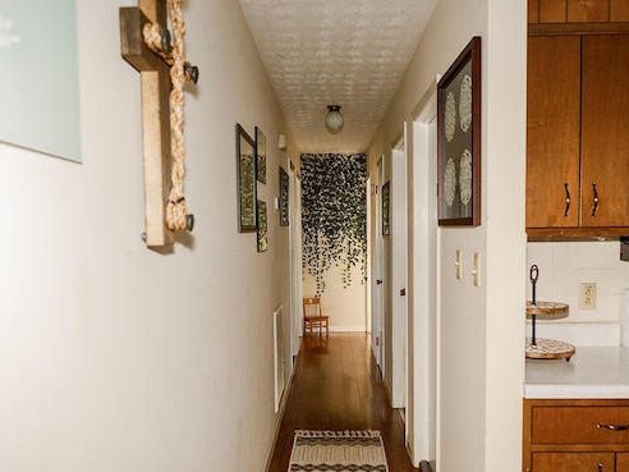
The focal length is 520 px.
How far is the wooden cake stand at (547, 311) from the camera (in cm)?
211.1
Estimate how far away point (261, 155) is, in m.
3.081
